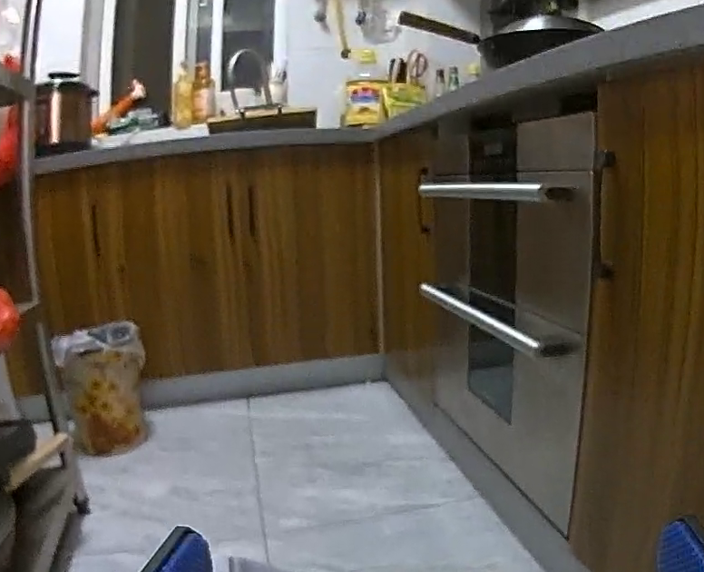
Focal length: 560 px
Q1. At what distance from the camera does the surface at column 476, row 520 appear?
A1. Approximately 3ft.

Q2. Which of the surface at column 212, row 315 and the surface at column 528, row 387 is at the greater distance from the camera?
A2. The surface at column 212, row 315.

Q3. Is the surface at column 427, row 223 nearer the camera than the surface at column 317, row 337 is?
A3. Yes.

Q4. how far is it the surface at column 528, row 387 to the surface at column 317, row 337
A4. Approximately 3ft.

